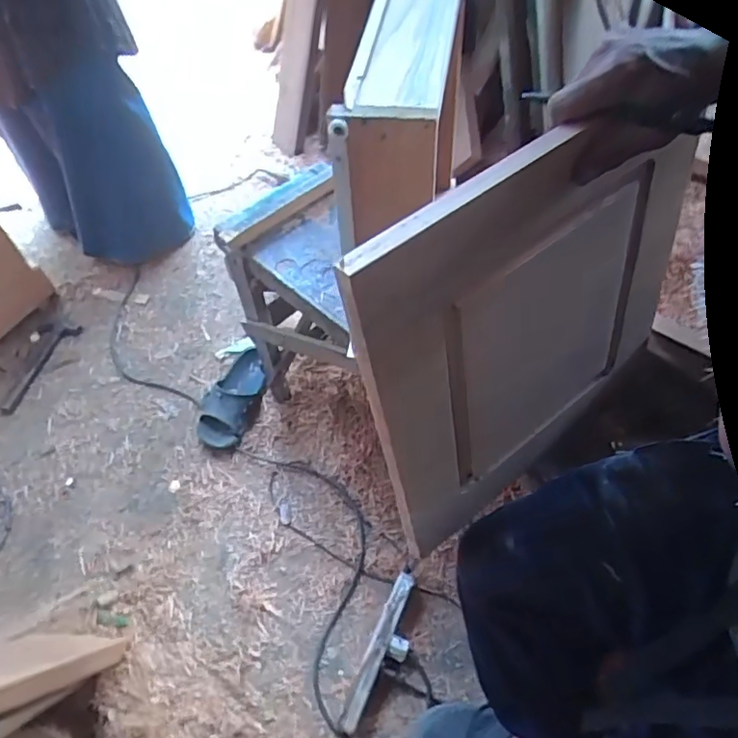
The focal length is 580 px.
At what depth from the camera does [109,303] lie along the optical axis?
1552 millimetres

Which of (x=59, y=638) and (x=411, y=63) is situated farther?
(x=59, y=638)

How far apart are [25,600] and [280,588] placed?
504 millimetres

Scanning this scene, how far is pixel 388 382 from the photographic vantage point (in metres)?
0.429

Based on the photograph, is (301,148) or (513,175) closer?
(513,175)

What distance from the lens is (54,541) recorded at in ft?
3.928

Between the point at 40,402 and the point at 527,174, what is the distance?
141.8cm

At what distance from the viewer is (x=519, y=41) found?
4.299 ft

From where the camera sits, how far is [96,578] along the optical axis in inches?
45.02

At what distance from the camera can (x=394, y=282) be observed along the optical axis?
0.376 metres

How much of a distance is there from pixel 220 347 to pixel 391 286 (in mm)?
1146

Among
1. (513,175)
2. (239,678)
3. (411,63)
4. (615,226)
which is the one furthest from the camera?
(239,678)

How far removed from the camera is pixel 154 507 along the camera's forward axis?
1.229 meters

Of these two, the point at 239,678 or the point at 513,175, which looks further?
the point at 239,678

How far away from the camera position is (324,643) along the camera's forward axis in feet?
3.467

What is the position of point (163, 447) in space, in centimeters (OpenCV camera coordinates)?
(-46.4, 17.7, 130.8)

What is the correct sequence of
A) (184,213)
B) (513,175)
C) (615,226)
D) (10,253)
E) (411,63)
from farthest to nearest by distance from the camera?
(184,213), (10,253), (411,63), (615,226), (513,175)

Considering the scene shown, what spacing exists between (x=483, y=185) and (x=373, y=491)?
2.961ft

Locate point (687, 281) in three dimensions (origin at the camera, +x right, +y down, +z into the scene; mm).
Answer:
(596, -163, 1084)

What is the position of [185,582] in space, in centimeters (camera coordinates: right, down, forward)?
(-36.0, 41.8, 113.6)

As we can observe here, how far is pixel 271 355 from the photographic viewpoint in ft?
4.038

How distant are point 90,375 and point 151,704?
791 mm

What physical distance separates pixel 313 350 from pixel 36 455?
2.554 ft
